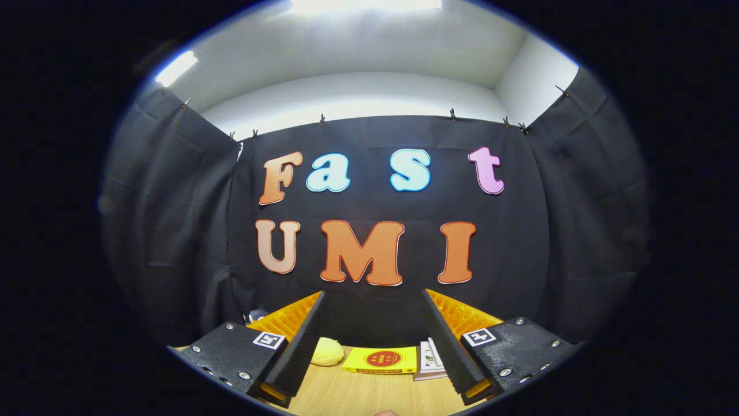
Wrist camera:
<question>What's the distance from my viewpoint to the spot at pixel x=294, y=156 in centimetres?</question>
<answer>100.1</answer>
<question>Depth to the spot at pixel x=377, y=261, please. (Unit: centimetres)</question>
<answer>77.5</answer>
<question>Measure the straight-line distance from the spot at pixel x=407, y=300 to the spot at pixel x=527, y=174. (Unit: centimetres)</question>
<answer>101.1</answer>
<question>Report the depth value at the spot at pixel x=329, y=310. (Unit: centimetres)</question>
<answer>74.9</answer>
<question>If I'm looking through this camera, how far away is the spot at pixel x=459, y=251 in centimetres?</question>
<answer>75.1</answer>
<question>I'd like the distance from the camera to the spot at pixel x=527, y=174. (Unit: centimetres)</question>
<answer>81.0</answer>
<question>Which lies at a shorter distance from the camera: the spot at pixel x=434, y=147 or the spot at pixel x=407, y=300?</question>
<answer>spot at pixel x=407, y=300</answer>
